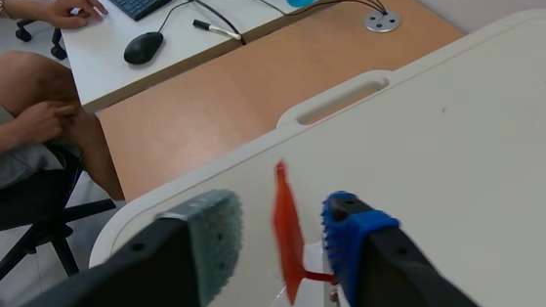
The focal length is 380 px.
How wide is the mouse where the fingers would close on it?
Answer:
56 millimeters
